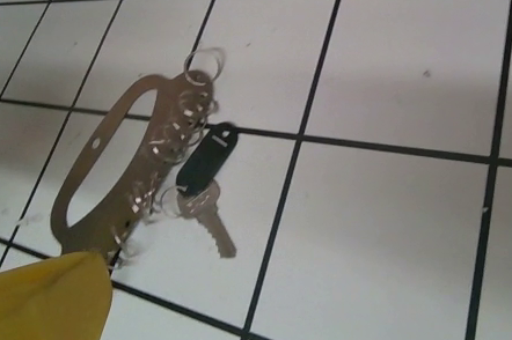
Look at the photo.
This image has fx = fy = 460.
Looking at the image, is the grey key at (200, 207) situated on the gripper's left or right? left
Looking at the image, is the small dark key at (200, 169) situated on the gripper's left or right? left
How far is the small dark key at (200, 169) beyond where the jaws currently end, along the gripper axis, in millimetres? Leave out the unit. 152
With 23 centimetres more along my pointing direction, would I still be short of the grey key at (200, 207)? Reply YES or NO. NO
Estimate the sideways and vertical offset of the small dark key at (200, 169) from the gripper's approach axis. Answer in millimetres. 73 left, then 79 down
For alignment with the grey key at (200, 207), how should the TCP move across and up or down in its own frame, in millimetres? 71 left, then 93 down
